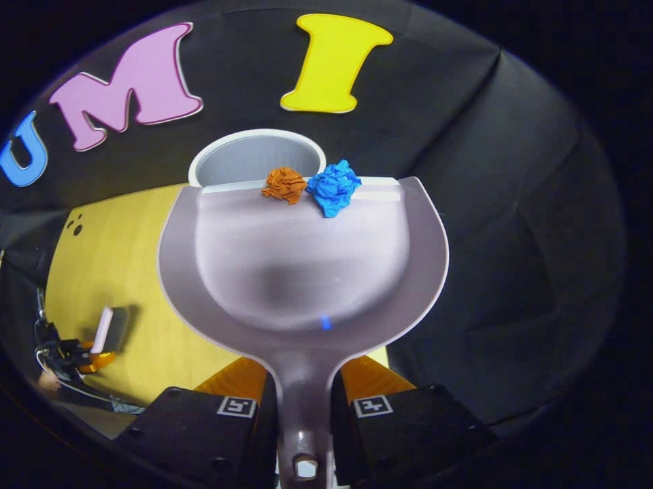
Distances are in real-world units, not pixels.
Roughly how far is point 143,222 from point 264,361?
0.468 meters

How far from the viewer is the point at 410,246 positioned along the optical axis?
17.5 centimetres

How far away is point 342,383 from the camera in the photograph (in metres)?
0.087

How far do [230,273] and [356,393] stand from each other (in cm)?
13.2

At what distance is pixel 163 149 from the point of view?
1.080ft

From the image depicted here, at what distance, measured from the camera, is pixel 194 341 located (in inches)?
10.34

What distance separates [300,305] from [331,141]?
1.390ft

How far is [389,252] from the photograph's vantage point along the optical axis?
17.5 cm

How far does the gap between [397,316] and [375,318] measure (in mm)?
17

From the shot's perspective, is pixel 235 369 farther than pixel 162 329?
No

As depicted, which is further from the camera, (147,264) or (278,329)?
(147,264)

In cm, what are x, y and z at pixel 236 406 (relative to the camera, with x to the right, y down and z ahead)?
(-3.3, 7.2, 5.6)

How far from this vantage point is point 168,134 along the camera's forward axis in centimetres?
29.6

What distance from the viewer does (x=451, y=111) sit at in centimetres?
36.8

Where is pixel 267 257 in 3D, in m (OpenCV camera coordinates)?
(-0.046, 0.012, 0.166)

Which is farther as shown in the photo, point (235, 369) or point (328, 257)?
point (328, 257)

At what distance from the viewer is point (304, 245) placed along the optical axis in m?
0.172

